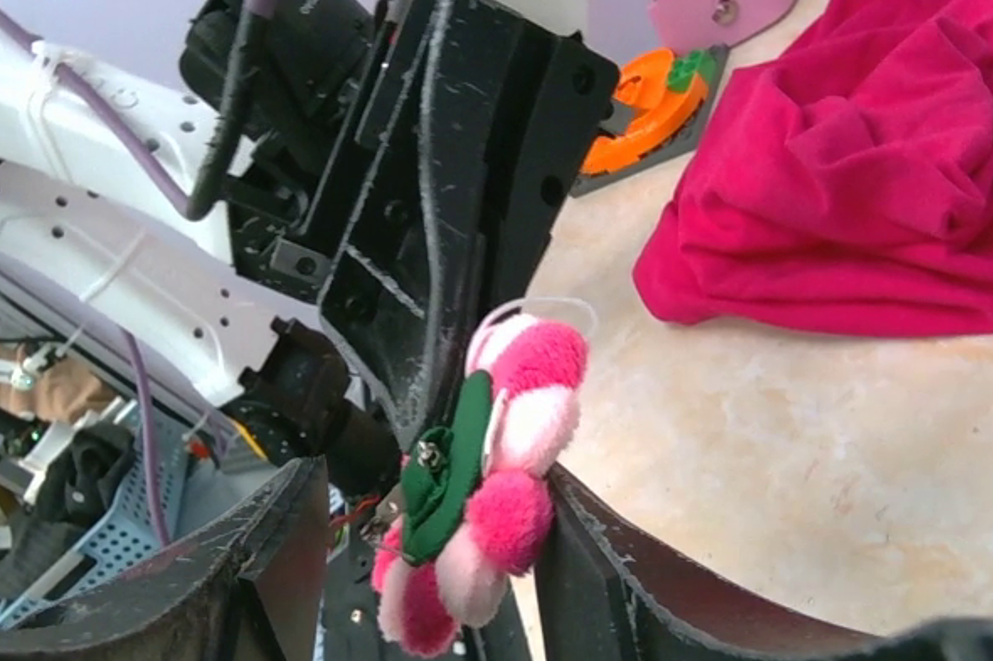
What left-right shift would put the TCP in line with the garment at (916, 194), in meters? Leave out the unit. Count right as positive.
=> 0.204
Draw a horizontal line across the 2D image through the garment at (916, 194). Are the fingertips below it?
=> yes
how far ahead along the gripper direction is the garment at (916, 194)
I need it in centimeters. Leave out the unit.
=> 17.3
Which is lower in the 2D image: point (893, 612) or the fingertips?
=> point (893, 612)
